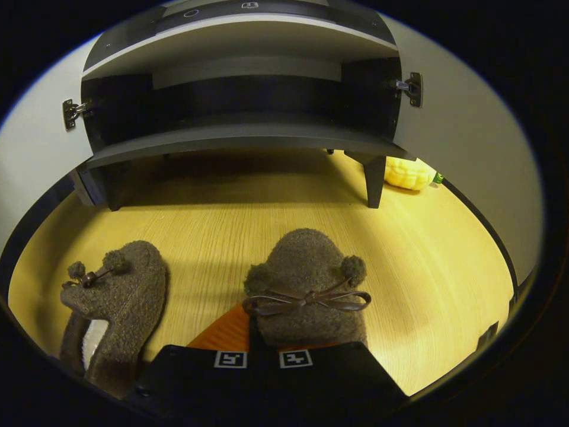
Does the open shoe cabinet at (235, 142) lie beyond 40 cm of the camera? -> No
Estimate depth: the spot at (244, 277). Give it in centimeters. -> 18.7
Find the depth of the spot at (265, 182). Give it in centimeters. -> 34.3
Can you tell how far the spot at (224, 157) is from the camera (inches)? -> 17.3
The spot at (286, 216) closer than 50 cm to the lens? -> Yes
